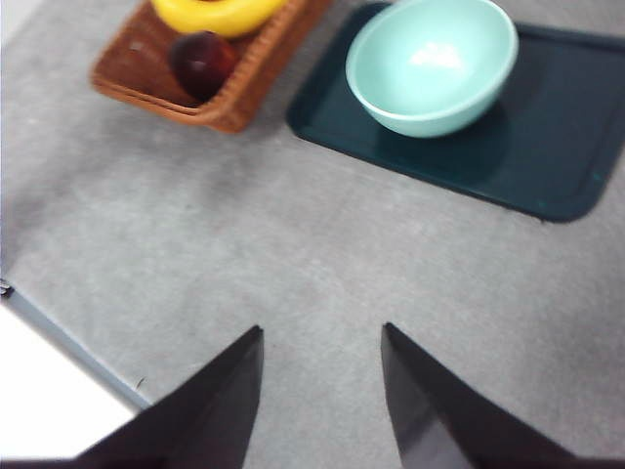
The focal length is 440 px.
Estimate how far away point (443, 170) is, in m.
0.345
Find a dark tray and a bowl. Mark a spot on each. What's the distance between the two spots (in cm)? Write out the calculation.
Dark tray: pixel (539, 156), depth ≈ 32.4 cm
Bowl: pixel (431, 63), depth ≈ 37.7 cm
Difference across the image ≈ 11.1 cm
Depth difference = 37.7 - 32.4 = 5.3 cm
Distance = √(difference across the image² + depth difference²) = √(11.1² + 5.3²) = 12.3 cm
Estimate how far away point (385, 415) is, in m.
0.290
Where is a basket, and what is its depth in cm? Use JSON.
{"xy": [131, 72], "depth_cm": 47.1}
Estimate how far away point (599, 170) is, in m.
0.304
